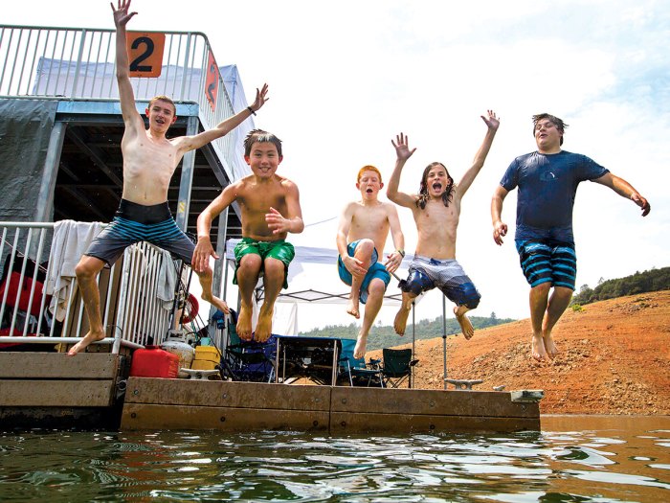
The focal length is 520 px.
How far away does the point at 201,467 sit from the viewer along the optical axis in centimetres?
229

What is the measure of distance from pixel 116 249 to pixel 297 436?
2097 mm

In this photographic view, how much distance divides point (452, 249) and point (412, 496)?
373 centimetres

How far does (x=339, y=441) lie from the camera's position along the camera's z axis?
3.49 meters

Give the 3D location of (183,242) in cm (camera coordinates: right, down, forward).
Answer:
(-133, -8, 453)

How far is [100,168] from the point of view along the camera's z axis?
9641 millimetres

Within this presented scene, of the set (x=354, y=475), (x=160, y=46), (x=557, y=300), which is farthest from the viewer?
(x=160, y=46)

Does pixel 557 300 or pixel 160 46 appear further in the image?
pixel 160 46

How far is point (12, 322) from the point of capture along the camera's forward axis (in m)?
4.37

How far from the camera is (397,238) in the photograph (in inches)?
206

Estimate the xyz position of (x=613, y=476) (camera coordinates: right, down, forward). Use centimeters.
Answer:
(123, 99, 229)

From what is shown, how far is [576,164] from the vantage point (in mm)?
4668

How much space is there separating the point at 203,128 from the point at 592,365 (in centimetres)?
1749

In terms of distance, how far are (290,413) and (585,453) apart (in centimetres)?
211

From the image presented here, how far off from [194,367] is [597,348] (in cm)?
1998

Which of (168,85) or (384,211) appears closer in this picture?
(384,211)

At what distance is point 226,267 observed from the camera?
35.0 feet

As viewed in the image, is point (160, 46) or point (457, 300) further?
point (160, 46)

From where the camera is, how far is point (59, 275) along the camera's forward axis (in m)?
4.74

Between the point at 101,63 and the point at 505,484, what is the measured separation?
28.6 ft

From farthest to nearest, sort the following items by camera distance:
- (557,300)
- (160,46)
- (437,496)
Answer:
(160,46), (557,300), (437,496)

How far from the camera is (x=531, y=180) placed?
4.70 metres

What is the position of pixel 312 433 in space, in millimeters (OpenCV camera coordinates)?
(-174, 1410, 4016)
